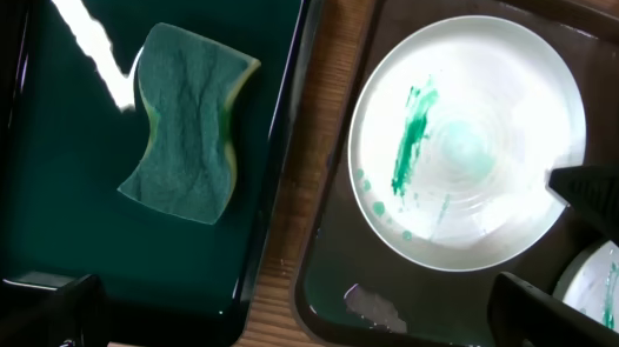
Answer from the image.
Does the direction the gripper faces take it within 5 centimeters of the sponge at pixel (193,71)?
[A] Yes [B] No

B

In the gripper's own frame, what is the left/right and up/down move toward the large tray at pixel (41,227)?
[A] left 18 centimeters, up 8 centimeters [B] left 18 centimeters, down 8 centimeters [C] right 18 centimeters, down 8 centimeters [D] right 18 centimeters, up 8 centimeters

B

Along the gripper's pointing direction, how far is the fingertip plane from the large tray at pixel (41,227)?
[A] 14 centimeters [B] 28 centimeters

A

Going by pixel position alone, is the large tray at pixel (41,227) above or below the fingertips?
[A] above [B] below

A

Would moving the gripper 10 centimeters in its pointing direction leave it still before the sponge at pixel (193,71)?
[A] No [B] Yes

B

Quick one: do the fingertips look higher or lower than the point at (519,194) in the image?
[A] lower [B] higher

A

